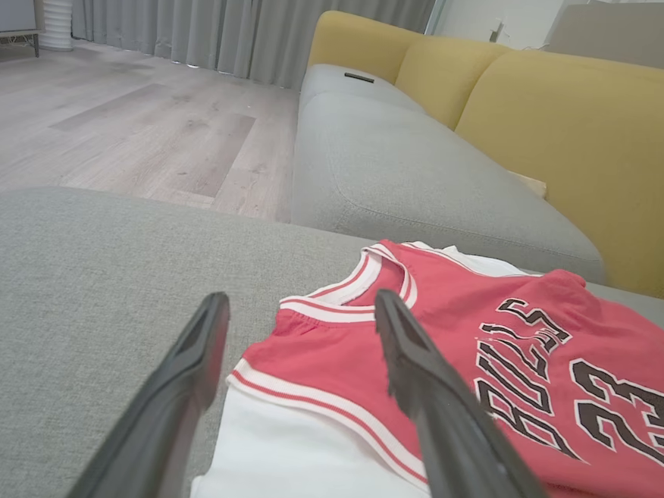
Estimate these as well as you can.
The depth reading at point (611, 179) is 82.3 cm.
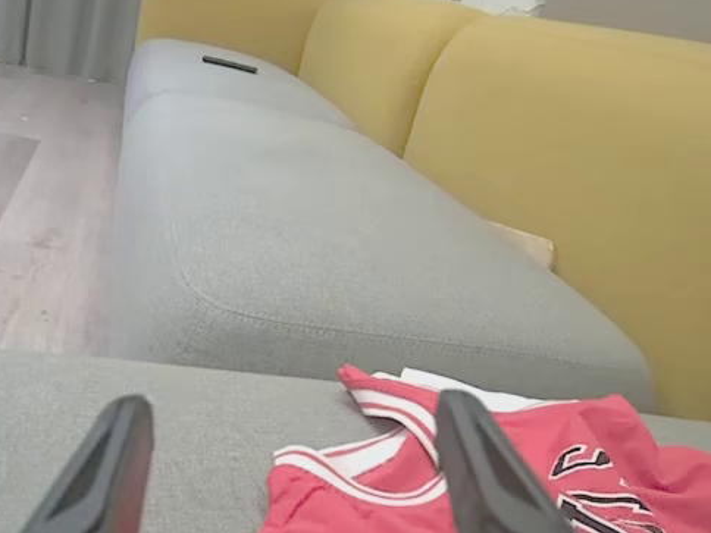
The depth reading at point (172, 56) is 210.0 cm.
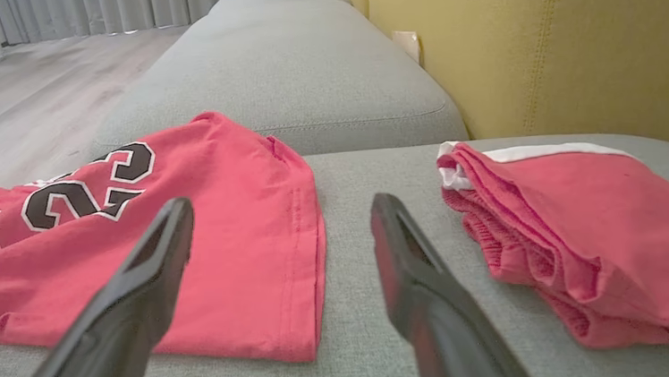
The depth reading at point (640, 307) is 19.7 cm.
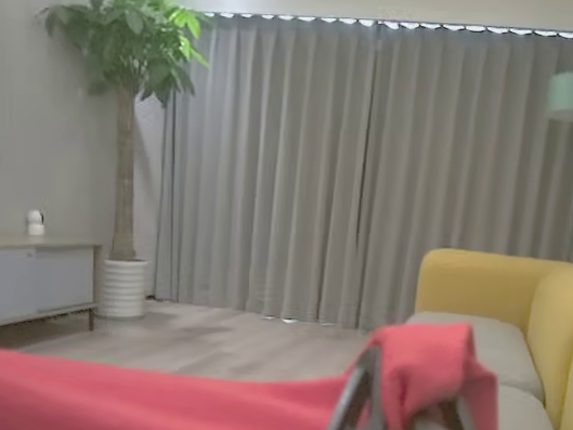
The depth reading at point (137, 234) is 396.2 cm.
